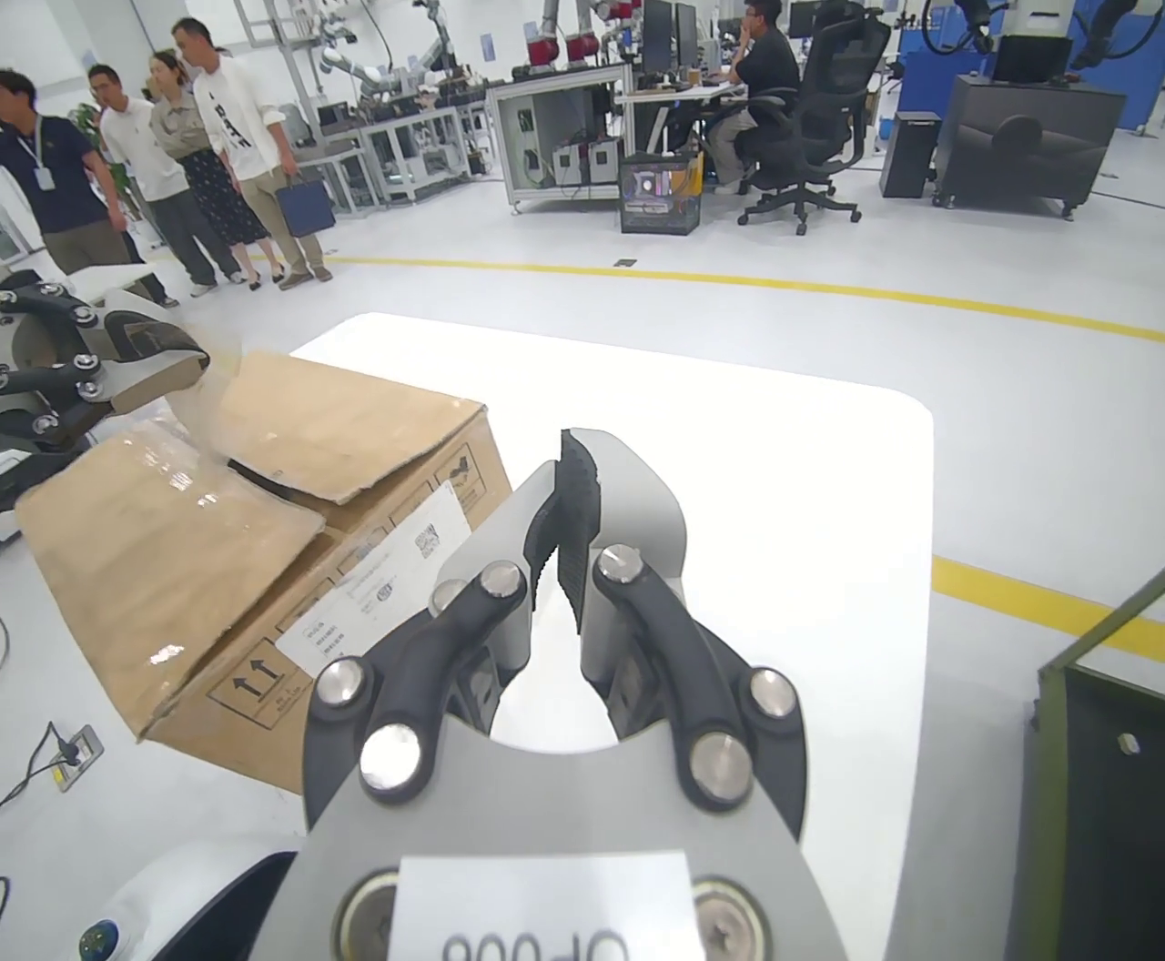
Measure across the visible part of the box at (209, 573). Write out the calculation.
Actual span ≈ 25.7 cm
Opposite edges: (116, 706), (352, 373)
Span in pixels = √((352 − 116)² + (706 − 373)²) = 408 px
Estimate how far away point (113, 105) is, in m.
2.492
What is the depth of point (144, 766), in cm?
88.4
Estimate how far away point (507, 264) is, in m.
2.714
